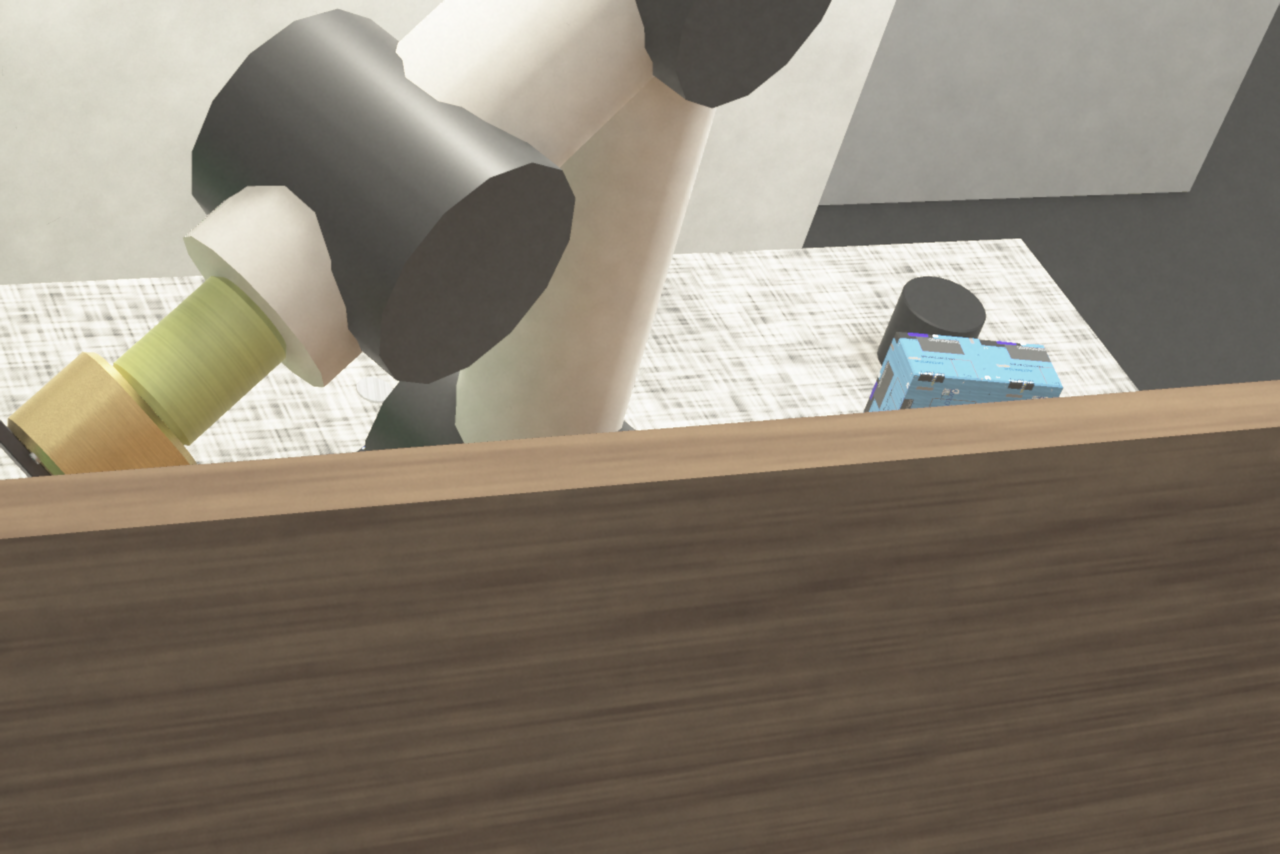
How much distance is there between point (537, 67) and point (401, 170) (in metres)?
0.076

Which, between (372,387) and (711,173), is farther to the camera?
(711,173)

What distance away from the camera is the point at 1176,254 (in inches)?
144.37

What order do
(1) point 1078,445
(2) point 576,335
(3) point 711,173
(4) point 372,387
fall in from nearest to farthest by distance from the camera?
(1) point 1078,445
(2) point 576,335
(4) point 372,387
(3) point 711,173

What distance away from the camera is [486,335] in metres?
1.139

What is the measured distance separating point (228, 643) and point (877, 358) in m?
1.152

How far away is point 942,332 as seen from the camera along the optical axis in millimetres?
1790

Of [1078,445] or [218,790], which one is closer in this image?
[218,790]

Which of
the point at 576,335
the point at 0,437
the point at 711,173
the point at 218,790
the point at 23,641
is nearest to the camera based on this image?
the point at 23,641

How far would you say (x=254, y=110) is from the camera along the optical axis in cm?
109.8

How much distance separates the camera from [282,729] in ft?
2.459

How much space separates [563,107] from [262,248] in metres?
0.133

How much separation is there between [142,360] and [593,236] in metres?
0.227

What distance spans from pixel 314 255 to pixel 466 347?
0.083 metres

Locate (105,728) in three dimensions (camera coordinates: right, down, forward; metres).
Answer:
(-0.136, 0.077, 0.721)

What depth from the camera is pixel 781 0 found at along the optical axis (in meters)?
1.153

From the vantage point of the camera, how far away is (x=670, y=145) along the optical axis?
1197 millimetres

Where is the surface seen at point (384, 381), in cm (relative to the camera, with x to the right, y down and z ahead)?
(-15.1, -2.7, 167.8)

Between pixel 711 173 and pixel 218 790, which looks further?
pixel 711 173

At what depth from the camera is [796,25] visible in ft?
3.856

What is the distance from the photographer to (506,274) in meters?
1.121

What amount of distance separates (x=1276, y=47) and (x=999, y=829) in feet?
11.259

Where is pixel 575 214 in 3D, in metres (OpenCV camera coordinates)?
(-0.028, -0.091, 1.217)
